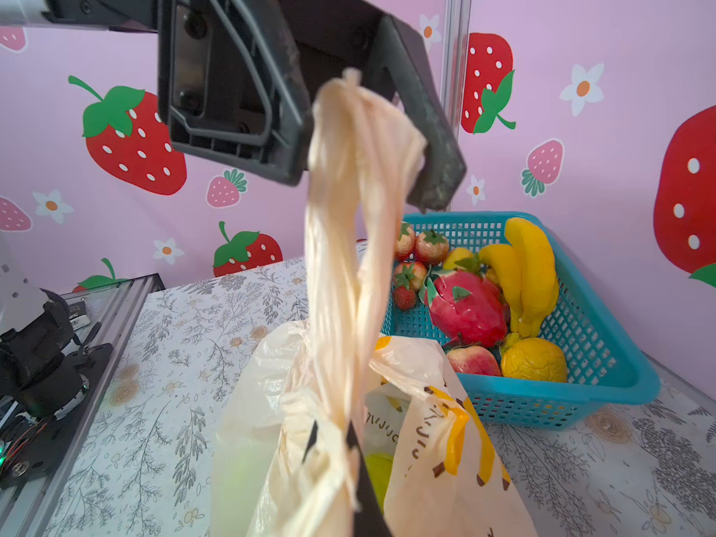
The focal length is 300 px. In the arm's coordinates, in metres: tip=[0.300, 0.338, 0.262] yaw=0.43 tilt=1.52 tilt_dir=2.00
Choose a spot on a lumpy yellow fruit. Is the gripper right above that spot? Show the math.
Lumpy yellow fruit: pixel (534, 359)
Going straight down, the gripper lands: below the picture
Error right in the picture ≈ 0.212 m
Error up in the picture ≈ 0.178 m
Picture right, in the arm's axes = (cos(yaw), sin(yaw)) = (cos(0.43), sin(0.43)) = (0.909, 0.417)
Picture up, in the arm's axes = (-sin(yaw), cos(yaw)) = (-0.417, 0.909)
Move = error right · picture right + error up · picture up = 0.212 · (0.909, 0.417) + 0.178 · (-0.417, 0.909) = (0.118, 0.250) m
Goal = tip + move = (0.300, 0.338) + (0.118, 0.250) = (0.418, 0.588) m
Distance to move = √(0.118² + 0.250²) = 0.276 m
Lined up (within 0.02 m)? 0.276 ≥ 0.02, so no
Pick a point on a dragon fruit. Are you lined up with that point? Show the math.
Dragon fruit: pixel (462, 299)
Going straight down, the gripper lands: below the picture
Error right in the picture ≈ 0.158 m
Error up in the picture ≈ 0.251 m
Picture right, in the arm's axes = (cos(yaw), sin(yaw)) = (cos(0.43), sin(0.43)) = (0.909, 0.417)
Picture up, in the arm's axes = (-sin(yaw), cos(yaw)) = (-0.417, 0.909)
Move = error right · picture right + error up · picture up = 0.158 · (0.909, 0.417) + 0.251 · (-0.417, 0.909) = (0.039, 0.294) m
Goal = tip + move = (0.300, 0.338) + (0.039, 0.294) = (0.339, 0.632) m
Distance to move = √(0.039² + 0.294²) = 0.297 m
Lined up (within 0.02 m)? 0.297 ≥ 0.02, so no
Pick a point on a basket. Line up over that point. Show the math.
Basket: pixel (611, 373)
Going straight down, the gripper lands: below the picture
Error right in the picture ≈ 0.258 m
Error up in the picture ≈ 0.139 m
Picture right, in the arm's axes = (cos(yaw), sin(yaw)) = (cos(0.43), sin(0.43)) = (0.909, 0.417)
Picture up, in the arm's axes = (-sin(yaw), cos(yaw)) = (-0.417, 0.909)
Move = error right · picture right + error up · picture up = 0.258 · (0.909, 0.417) + 0.139 · (-0.417, 0.909) = (0.177, 0.234) m
Goal = tip + move = (0.300, 0.338) + (0.177, 0.234) = (0.477, 0.572) m
Distance to move = √(0.177² + 0.234²) = 0.293 m
Already lined up (within 0.02 m)? 0.293 ≥ 0.02, so no
